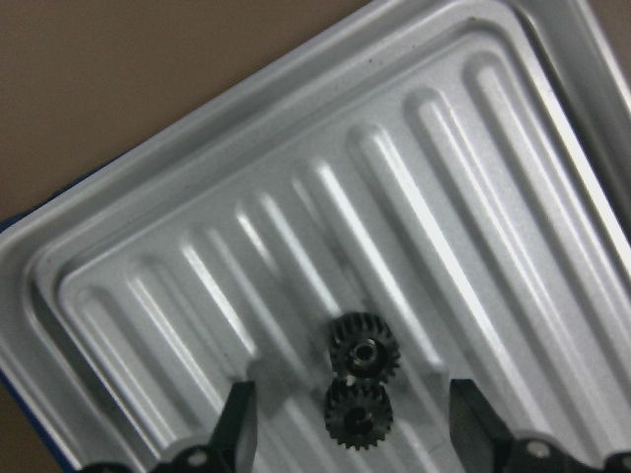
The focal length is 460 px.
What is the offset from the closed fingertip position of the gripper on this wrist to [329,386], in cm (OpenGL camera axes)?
(-0.8, 0.8, 0.8)

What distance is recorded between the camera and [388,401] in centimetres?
14.6

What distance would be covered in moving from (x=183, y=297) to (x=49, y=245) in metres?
0.04

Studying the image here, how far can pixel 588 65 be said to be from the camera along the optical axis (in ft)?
0.45

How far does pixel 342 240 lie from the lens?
5.76 inches

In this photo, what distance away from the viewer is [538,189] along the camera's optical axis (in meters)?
0.14

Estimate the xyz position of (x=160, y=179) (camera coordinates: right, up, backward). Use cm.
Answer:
(-4.9, 1.8, -14.3)

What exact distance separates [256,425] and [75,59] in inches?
5.08

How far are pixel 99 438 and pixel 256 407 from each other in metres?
0.05

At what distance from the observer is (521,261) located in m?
0.15

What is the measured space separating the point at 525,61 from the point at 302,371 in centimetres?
12.0

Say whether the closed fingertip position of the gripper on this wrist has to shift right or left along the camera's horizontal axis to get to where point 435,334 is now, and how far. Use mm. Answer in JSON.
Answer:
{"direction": "right", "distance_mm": 27}

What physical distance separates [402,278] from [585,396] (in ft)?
0.25

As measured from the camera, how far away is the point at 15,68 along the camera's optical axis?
0.457ft

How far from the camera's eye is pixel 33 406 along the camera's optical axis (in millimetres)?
141

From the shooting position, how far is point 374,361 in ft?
0.47

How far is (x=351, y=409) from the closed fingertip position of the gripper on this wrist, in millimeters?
16

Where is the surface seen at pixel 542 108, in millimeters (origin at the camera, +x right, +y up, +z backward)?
(70, 40, -141)

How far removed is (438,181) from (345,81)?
4.2 centimetres

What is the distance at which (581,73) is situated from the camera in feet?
0.45

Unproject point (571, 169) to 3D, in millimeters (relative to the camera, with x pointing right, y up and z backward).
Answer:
(80, 21, -144)
